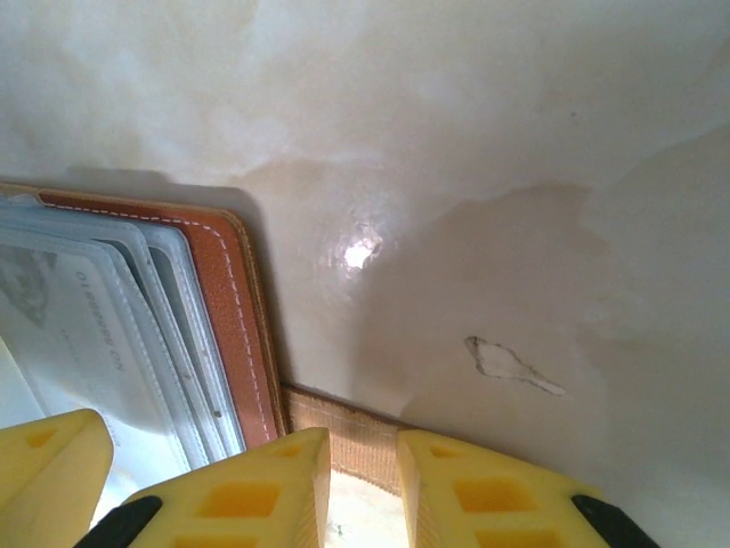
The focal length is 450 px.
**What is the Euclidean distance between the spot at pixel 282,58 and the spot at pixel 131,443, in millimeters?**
Around 104 millimeters.

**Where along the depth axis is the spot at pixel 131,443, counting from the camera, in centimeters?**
Close to 11.7 centimeters.

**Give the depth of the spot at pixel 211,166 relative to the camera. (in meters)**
The spot at pixel 211,166 sits about 0.080 meters away.

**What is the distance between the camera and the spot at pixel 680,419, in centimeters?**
It's about 6.4 centimeters away.

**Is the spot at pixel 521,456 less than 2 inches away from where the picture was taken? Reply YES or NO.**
NO

